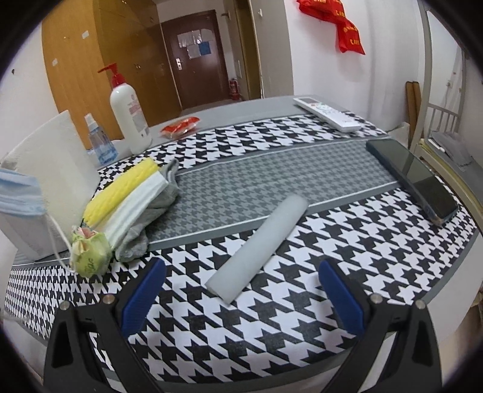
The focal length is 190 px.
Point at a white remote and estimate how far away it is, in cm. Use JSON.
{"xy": [339, 120], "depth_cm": 26.2}
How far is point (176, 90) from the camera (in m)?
2.995
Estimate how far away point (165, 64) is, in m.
2.347
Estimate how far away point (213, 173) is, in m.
0.224
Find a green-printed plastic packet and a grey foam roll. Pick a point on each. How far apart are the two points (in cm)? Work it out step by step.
Green-printed plastic packet: at (91, 255), depth ≈ 11.8 cm
Grey foam roll: at (238, 271), depth ≈ 12.3 cm
Offset across the image ≈ 13.1 cm
Depth offset = 12.3 - 11.8 = 0.5 cm
Straight-line distance = √(offset across the image² + depth offset²) = √(13.1² + 0.5²) = 13.1 cm
